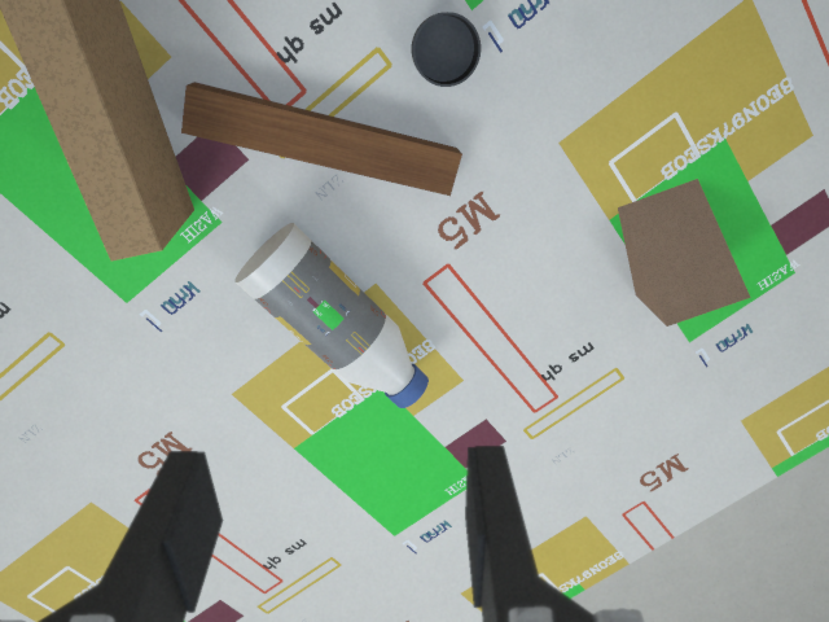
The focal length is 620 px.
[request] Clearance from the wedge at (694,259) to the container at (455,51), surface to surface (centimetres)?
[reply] 14
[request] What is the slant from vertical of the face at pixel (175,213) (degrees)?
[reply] 0
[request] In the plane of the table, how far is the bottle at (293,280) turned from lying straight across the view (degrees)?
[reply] 49
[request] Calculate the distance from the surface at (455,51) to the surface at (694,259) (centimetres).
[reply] 21
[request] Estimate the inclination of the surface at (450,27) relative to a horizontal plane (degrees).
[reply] 0
